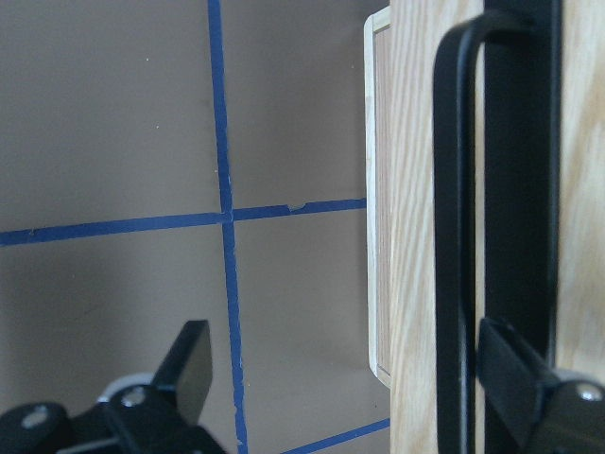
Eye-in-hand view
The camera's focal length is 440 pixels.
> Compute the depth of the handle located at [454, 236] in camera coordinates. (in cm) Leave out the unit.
13.6
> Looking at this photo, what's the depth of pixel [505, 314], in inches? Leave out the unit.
5.9
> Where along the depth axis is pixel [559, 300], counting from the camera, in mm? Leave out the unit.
143
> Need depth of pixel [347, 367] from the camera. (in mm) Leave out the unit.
443
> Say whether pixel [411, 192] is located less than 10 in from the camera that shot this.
Yes
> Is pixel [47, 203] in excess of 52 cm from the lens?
No
